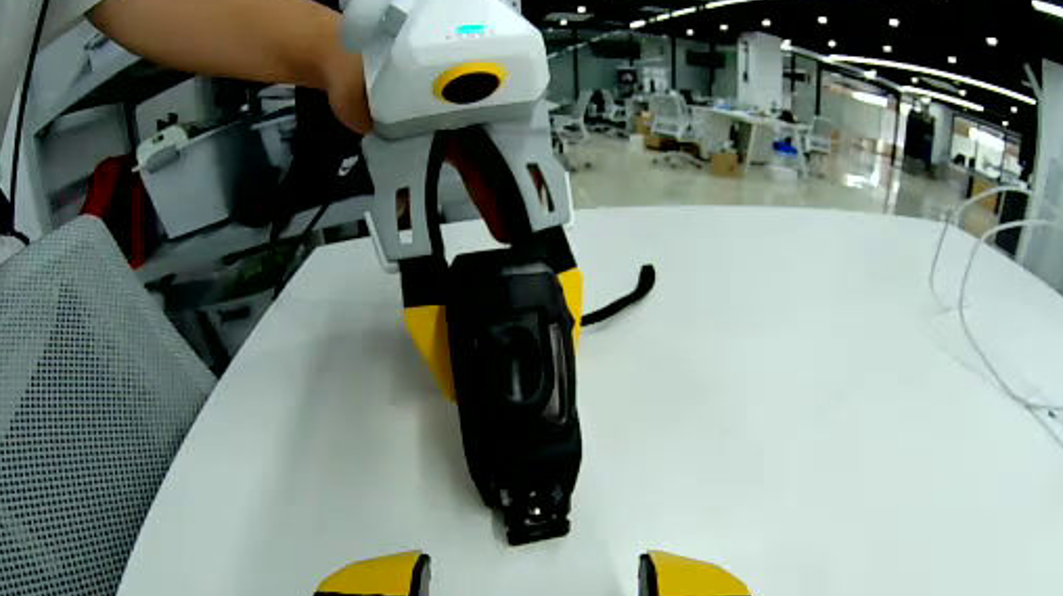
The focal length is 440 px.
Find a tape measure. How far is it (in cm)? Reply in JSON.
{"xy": [517, 379], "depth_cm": 15.3}
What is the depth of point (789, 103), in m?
4.35
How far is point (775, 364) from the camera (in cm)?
23.9
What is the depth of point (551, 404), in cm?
15.4
